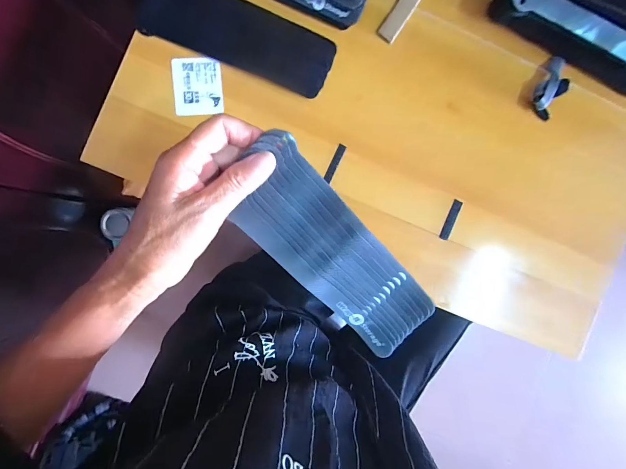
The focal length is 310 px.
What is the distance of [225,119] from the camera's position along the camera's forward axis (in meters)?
0.20

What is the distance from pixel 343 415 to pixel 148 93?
0.37 meters

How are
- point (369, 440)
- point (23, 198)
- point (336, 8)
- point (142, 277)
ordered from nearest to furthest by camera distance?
point (142, 277) < point (369, 440) < point (336, 8) < point (23, 198)

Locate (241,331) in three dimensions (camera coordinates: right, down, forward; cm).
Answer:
(-7.7, 10.4, 33.2)

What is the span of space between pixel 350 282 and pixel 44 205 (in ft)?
1.98

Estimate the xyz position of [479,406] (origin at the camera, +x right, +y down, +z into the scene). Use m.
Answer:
(0.693, 0.717, 1.290)

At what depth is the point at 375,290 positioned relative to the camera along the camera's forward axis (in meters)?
0.26

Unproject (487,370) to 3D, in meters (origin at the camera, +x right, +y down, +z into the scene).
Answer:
(0.684, 0.534, 1.215)

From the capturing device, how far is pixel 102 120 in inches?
12.58

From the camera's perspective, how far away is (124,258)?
0.18 meters

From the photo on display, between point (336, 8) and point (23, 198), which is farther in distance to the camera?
point (23, 198)

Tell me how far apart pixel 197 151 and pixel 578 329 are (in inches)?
18.43

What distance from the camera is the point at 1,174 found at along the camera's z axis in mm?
368

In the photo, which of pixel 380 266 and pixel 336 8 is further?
pixel 336 8

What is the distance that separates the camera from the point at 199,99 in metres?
0.33

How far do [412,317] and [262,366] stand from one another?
0.511 ft

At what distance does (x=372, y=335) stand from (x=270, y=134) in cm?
18.5

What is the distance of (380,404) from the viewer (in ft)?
1.07

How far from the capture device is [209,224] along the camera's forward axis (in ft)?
0.65

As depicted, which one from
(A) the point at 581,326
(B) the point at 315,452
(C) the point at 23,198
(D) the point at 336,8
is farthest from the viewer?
(C) the point at 23,198

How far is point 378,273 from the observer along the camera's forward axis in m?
0.26

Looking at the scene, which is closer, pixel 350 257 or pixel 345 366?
pixel 350 257

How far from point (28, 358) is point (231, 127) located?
19.5cm
